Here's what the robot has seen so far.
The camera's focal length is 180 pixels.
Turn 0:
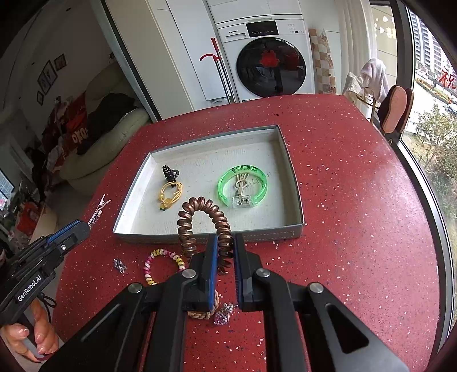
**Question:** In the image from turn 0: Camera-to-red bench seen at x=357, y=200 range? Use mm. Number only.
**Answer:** 204

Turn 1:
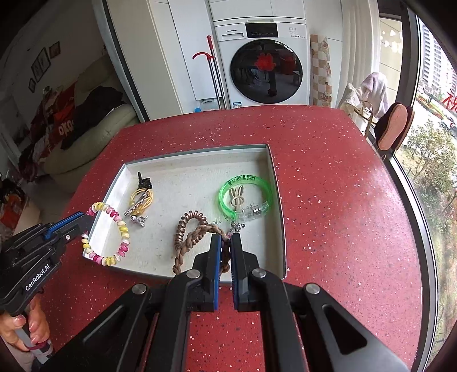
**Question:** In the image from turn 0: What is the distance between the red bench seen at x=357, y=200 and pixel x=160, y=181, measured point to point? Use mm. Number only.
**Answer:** 358

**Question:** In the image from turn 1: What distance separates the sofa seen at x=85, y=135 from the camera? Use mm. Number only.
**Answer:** 875

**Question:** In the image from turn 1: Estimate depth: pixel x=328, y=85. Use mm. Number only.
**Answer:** 925

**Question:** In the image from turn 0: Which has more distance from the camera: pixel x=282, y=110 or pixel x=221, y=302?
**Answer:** pixel x=282, y=110

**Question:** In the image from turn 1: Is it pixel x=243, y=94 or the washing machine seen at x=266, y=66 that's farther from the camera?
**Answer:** pixel x=243, y=94

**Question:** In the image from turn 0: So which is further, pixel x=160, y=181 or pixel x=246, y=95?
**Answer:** pixel x=246, y=95

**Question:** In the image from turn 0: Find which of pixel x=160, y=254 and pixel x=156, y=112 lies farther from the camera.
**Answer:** pixel x=156, y=112

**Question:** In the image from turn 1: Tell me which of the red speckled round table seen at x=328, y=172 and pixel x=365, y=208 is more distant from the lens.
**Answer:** red speckled round table seen at x=328, y=172

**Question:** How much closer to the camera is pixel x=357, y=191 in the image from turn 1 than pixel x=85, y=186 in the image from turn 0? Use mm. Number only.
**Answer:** 938

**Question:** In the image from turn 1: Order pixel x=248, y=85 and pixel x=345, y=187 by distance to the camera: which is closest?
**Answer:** pixel x=345, y=187

